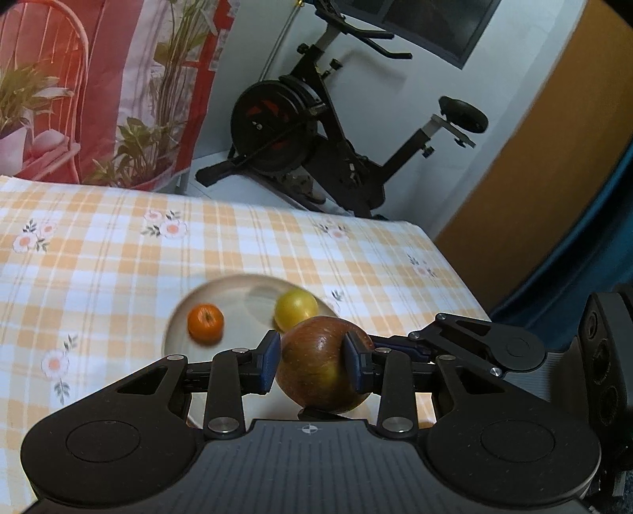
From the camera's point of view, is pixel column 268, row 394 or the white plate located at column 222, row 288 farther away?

the white plate located at column 222, row 288

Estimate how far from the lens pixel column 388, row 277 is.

approx. 467 millimetres

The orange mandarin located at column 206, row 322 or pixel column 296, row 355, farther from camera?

the orange mandarin located at column 206, row 322

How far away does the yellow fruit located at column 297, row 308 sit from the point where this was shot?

approx. 294 millimetres

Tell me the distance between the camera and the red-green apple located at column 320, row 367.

approx. 143 millimetres

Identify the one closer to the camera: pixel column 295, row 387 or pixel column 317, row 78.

pixel column 295, row 387

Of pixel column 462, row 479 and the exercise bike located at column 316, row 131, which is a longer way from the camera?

the exercise bike located at column 316, row 131

